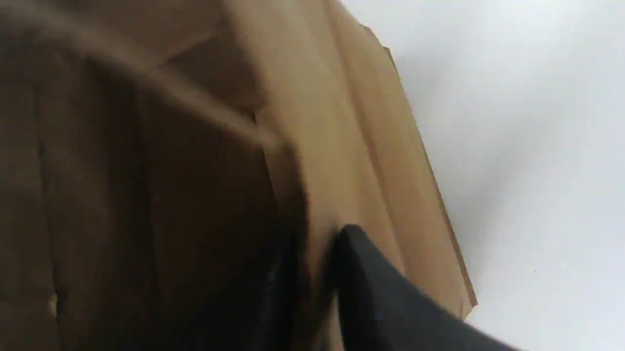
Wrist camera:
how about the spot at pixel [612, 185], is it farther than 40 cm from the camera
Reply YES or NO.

NO

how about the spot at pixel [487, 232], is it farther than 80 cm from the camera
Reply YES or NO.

NO

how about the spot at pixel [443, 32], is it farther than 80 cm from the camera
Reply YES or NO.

NO

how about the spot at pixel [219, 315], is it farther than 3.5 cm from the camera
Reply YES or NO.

YES

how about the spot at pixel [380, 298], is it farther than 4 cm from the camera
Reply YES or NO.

YES

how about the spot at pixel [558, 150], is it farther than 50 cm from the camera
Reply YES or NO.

NO

